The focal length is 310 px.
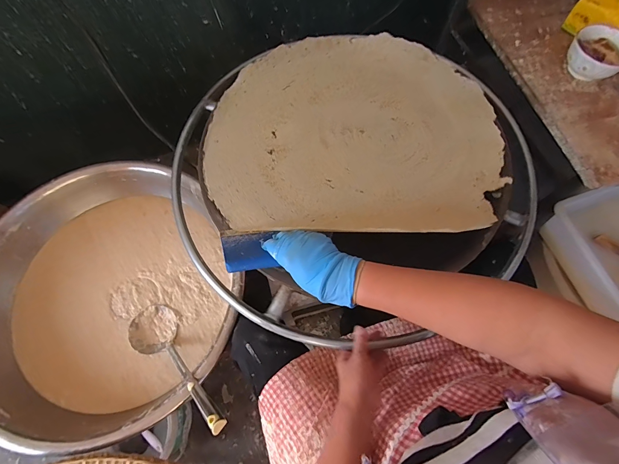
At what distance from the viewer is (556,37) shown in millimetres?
765

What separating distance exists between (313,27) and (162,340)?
3.434 feet

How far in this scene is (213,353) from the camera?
2.042 feet

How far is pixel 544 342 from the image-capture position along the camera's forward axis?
28.8cm

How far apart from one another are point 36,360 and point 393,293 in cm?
80.9

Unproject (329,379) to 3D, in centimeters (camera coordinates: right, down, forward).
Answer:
(3.5, 25.9, 54.7)

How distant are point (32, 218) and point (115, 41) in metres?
0.514

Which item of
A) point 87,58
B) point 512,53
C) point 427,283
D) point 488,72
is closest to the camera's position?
point 427,283

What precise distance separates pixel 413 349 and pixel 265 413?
0.981 feet

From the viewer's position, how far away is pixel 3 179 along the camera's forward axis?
42.98 inches

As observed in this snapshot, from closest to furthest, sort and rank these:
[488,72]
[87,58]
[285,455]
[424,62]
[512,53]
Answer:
[285,455], [424,62], [512,53], [87,58], [488,72]

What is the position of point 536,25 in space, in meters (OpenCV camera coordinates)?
(0.569, -0.517, 0.783)

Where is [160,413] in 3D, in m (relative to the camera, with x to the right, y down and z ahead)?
(-0.278, 0.339, 0.582)

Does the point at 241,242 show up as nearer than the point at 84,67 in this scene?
Yes

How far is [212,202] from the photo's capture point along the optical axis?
56.3 cm

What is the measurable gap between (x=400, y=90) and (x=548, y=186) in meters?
0.553

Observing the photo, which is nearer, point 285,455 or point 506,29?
point 285,455

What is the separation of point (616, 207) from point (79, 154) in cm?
162.6

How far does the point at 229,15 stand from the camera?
0.908m

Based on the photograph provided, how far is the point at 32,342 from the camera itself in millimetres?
706

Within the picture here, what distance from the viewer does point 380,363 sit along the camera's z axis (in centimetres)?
59.8

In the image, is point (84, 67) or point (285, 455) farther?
point (84, 67)

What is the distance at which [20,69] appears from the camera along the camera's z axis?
0.836m
